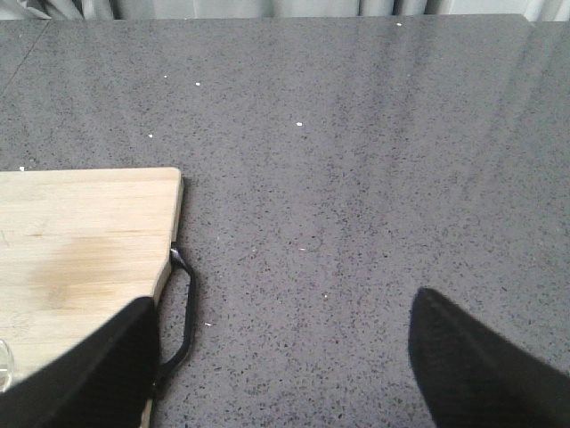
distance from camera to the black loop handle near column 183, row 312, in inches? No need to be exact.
12
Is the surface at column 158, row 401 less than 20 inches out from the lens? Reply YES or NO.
YES.
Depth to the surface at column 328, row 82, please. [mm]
517
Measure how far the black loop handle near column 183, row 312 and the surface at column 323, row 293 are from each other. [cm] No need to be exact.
10
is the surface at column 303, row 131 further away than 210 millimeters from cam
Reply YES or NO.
YES.
